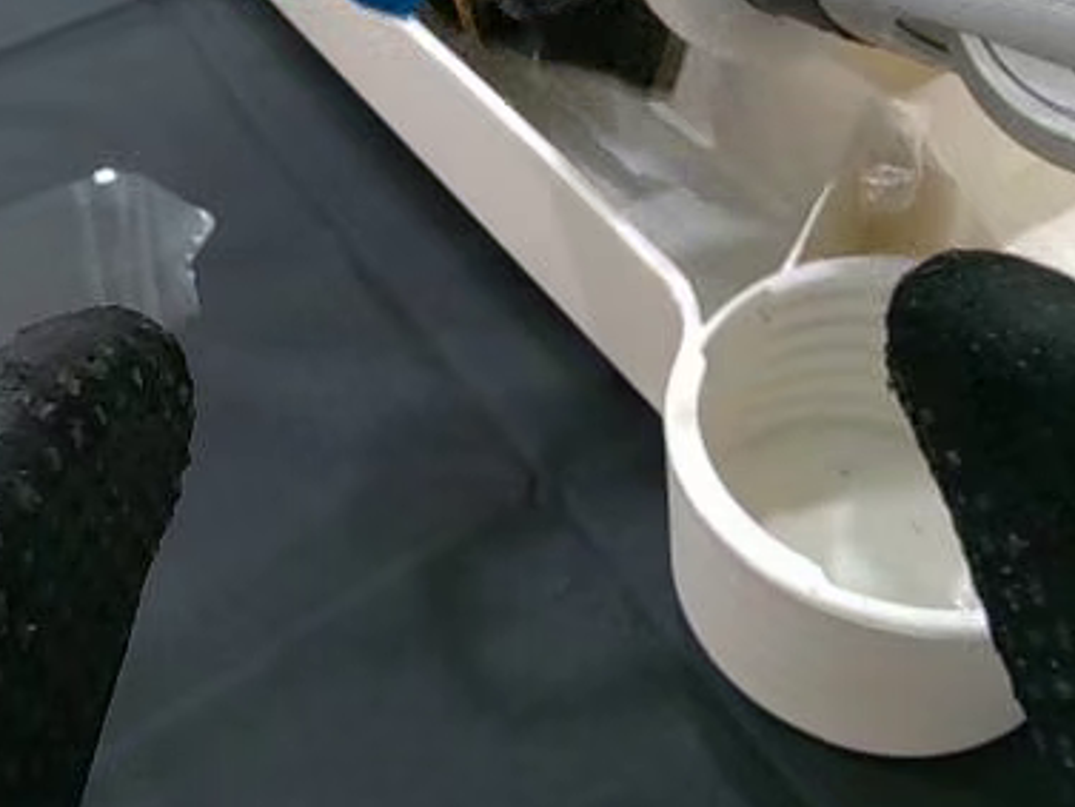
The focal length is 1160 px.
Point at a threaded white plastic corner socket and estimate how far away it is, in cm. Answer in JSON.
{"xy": [831, 540], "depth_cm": 18.1}
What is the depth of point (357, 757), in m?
0.170
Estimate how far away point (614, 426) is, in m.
0.209
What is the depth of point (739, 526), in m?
0.140
